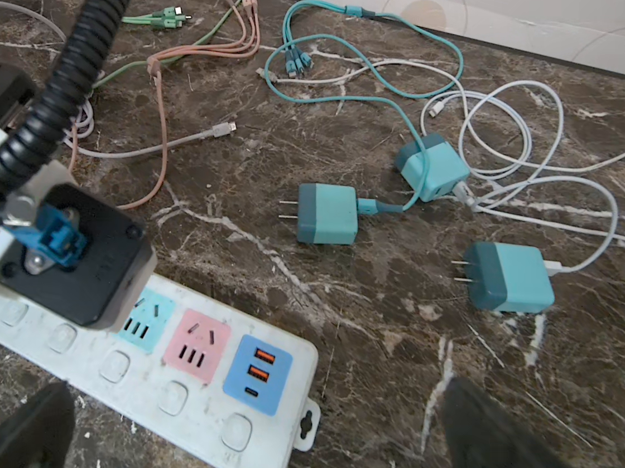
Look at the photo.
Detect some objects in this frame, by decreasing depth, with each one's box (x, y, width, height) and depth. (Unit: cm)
green charging cable: [122, 6, 69, 23]; 46.8 cm
teal charger: [395, 133, 74, 69]; 31.0 cm
teal charger: [297, 183, 61, 62]; 29.0 cm
teal charger: [464, 242, 90, 72]; 25.7 cm

